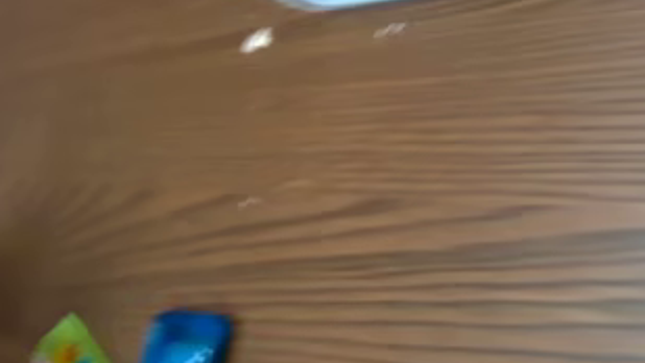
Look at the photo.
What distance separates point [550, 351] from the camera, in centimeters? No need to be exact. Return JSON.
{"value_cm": 25}
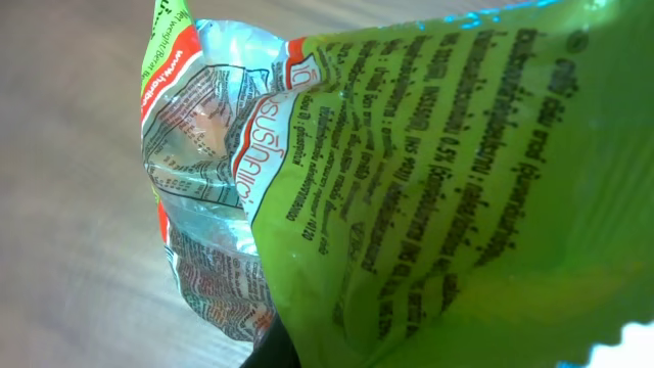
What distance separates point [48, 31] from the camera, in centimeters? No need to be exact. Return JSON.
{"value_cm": 27}
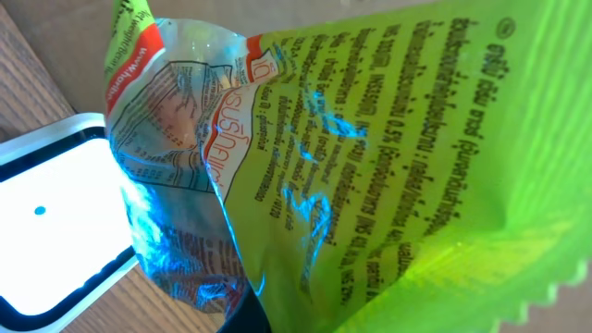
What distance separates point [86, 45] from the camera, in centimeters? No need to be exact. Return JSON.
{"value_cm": 22}
